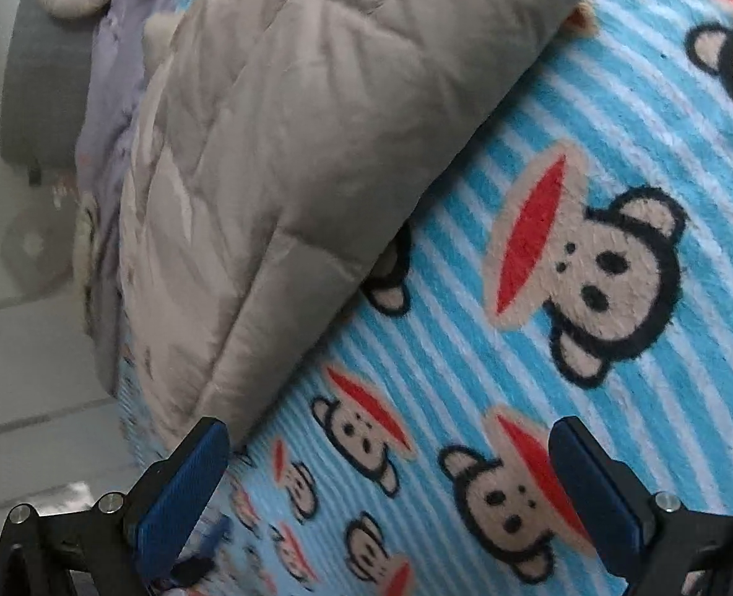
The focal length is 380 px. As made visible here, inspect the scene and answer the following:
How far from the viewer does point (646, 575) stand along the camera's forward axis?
39 mm

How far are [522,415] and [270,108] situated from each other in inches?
6.26

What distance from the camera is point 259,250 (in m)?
0.153

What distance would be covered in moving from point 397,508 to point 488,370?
115 mm

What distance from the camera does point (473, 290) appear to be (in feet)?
0.513

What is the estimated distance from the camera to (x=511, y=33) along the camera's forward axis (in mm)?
92

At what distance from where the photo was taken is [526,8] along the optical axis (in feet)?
0.279

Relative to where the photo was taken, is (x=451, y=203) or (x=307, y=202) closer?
(x=307, y=202)

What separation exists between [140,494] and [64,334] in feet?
7.737

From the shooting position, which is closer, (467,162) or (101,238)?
(467,162)

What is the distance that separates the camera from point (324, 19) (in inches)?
4.38

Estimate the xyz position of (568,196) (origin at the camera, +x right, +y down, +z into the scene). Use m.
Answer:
(0.074, -0.038, 0.123)

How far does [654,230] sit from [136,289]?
0.321 m

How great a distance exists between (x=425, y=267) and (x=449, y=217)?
2.6 cm

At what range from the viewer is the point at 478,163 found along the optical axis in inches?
5.75

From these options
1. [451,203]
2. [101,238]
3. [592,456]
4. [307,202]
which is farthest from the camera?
[101,238]

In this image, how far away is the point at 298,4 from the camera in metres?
0.119

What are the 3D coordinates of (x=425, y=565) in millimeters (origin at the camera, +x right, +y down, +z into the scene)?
(34, 164, 191)

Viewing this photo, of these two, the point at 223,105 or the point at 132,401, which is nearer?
the point at 223,105

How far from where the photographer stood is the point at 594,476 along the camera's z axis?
0.241 ft

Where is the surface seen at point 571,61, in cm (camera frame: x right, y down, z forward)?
(7.7, -9.3, 11.1)

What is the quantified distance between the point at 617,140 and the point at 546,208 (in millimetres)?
39

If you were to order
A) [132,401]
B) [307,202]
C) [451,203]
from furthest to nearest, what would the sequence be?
[132,401], [451,203], [307,202]
